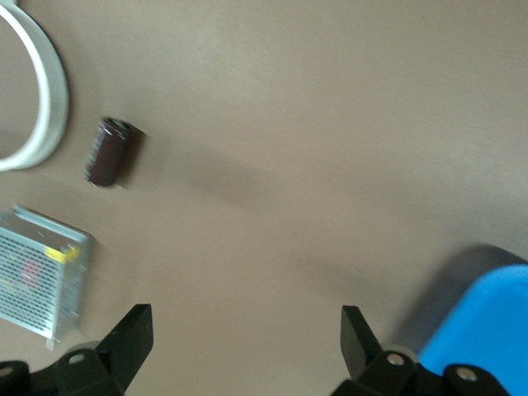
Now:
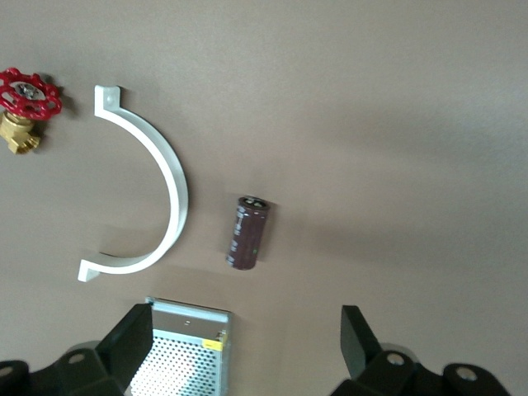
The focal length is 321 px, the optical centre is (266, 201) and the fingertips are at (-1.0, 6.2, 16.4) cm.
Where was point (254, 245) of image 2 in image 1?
[112, 164]
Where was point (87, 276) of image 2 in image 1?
out of view
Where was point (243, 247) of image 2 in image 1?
[100, 164]
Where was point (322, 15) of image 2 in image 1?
out of view
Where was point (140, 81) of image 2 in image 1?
out of view
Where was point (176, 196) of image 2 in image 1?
[47, 103]
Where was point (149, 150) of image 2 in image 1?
[28, 50]
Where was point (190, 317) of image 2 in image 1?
[47, 229]
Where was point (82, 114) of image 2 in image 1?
out of view
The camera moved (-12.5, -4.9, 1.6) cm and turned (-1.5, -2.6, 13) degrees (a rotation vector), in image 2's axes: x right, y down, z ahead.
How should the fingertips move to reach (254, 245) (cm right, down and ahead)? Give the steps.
Same point in image 1: (112, 164)
Lens distortion: small
Corrected for the turn = (112, 164) rotated by (1.5, 2.6, -13) degrees = (124, 190)
Disparity in x = 124 - 254 = -130 px
Pixels from centre = 124 - 266 = -142 px
Depth = (focal length * move right - pixels from centre * move ahead) / disparity = (321 * (-12.5) - (-142) * 1.6) / (-130) = (-4012.5 - (-227.2)) / (-130) = -3785.3 / (-130) = 29.1 cm
Right of the camera = (x - centre x) * depth / focal length = (254 - 266) * 29.1 / 321 = -1.1 cm
Down from the camera = (y - centre y) * depth / focal length = (245 - 201) * 29.1 / 321 = 4.0 cm
Offset = (right, down, depth) - fingertips = (-1.1, 4.0, 29.1) - (-1.0, 6.2, 16.4) = (-0.1, -2.2, 12.7) cm
Would the fingertips close on that exact spot? no
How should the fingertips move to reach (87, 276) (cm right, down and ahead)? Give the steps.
Same point in image 1: out of view, so can't triangulate
Depth ~ 32.6 cm
Right of the camera ~ -18.5 cm
Down from the camera ~ 7.7 cm
Offset = (right, down, depth) - fingertips = (-18.5, 7.7, 32.6) - (-1.0, 6.2, 16.4) = (-17.5, 1.5, 16.2) cm
Would the fingertips close on that exact spot? no
